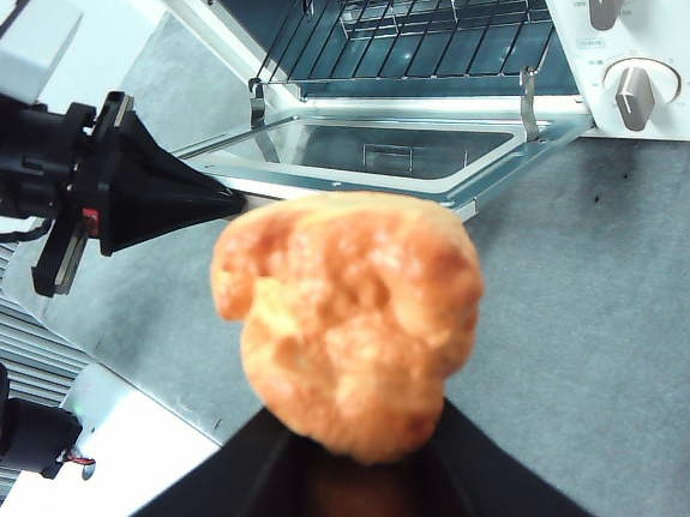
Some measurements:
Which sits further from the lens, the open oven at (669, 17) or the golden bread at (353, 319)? the open oven
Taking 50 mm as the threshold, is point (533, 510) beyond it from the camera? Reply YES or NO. YES
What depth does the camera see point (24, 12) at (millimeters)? 302 mm
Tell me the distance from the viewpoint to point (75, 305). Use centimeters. 66.0 cm
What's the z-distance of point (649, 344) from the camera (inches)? 11.6 in
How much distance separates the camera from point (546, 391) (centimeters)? 31.6 cm
